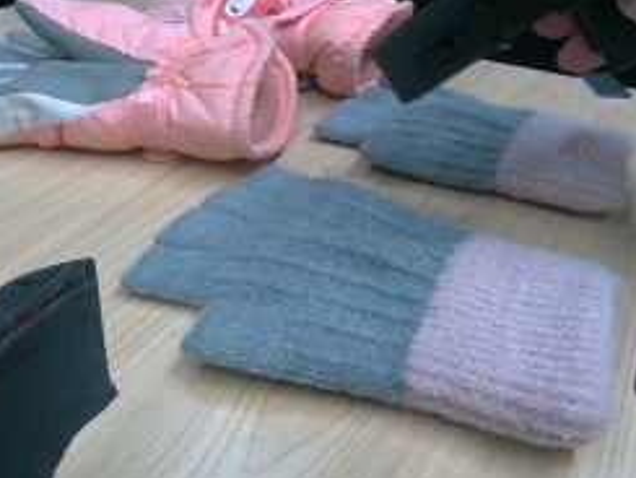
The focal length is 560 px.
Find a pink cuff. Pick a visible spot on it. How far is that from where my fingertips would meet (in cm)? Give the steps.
Where the fingertips would meet: pixel (370, 297), depth ≈ 11.2 cm
Pink cuff: pixel (515, 339), depth ≈ 15.3 cm
Forward = object depth − fingertip depth = 15.3 − 11.2 = 4.1 cm
Right of the fingertips ≈ 4.4 cm
Down from the fingertips ≈ 1.4 cm
Distance = √(forward² + right² + down²) = √(4.1² + 4.4² + 1.4²) = 6.2 cm
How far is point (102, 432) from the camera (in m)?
0.149
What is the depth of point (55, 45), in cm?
29.8
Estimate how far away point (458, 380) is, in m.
0.147
